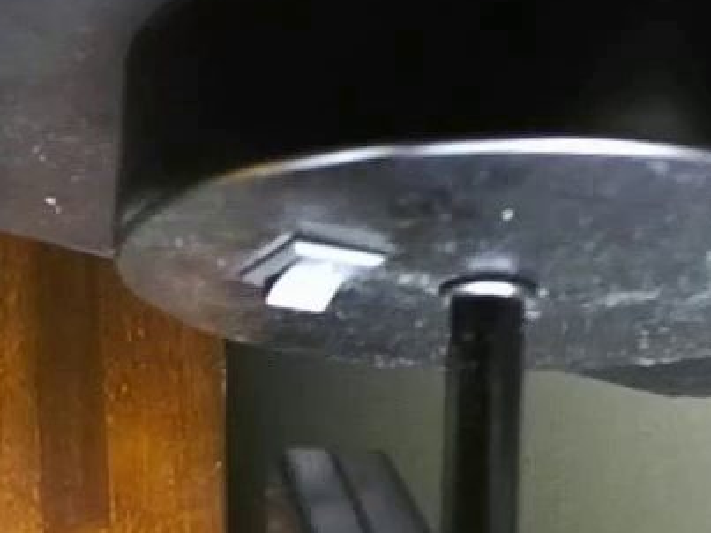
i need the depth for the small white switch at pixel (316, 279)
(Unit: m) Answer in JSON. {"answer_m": 0.206}
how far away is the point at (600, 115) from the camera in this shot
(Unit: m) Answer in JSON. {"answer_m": 0.159}
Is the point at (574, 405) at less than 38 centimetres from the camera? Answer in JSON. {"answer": false}
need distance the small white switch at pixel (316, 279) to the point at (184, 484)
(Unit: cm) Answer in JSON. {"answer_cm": 25.5}
